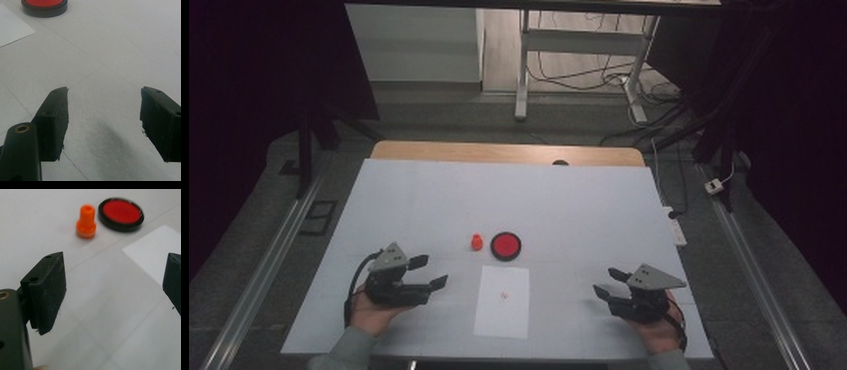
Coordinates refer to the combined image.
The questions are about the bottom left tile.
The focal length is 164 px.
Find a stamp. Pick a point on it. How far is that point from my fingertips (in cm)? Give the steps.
Where the fingertips would meet: at (111, 272), depth ≈ 10.8 cm
Stamp: at (86, 221), depth ≈ 19.5 cm
Forward = object depth - fingertip depth = 19.5 - 10.8 = 8.7 cm
Right of the fingertips ≈ -2.6 cm
Down from the fingertips ≈ -6.4 cm
Distance = sqrt(forward^2 + right^2 + down^2) = sqrt(8.7^2 + (-2.6)^2 + (-6.4)^2) = 11.1 cm
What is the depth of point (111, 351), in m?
0.141
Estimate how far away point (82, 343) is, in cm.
14.0
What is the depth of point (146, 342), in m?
0.150
